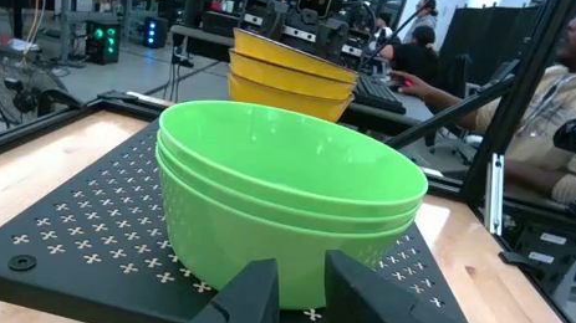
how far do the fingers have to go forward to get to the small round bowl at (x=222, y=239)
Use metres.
Something like 0.038 m.
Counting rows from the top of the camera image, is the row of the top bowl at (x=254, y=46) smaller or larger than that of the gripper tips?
The row number is smaller for the top bowl at (x=254, y=46).
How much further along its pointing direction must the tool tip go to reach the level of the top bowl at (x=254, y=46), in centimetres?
26.4 cm ahead.
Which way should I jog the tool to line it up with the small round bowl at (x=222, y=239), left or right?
Left, judging by the image.
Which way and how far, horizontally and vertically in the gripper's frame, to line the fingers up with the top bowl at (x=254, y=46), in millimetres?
Shift 16 mm left and 57 mm up.
